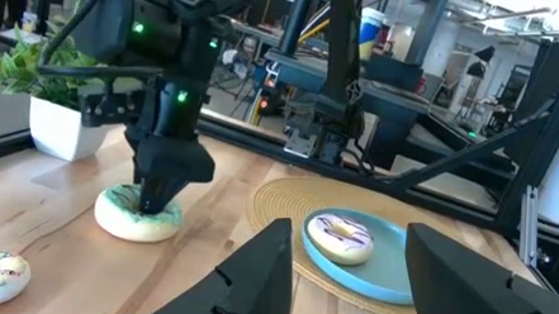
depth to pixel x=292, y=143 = 30 inches
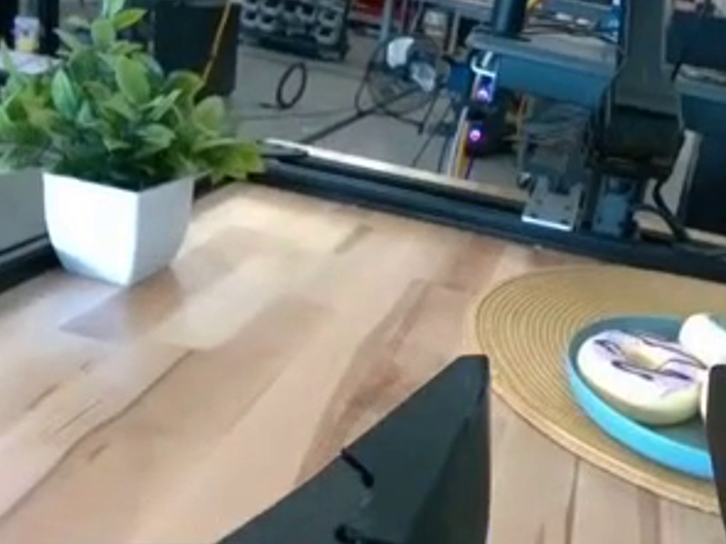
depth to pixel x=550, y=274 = 25 inches
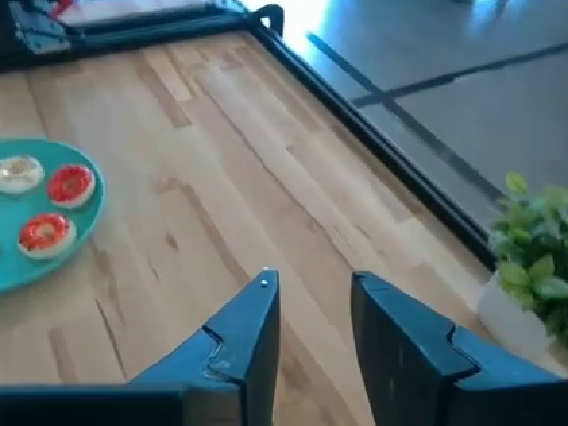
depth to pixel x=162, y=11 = 29 inches
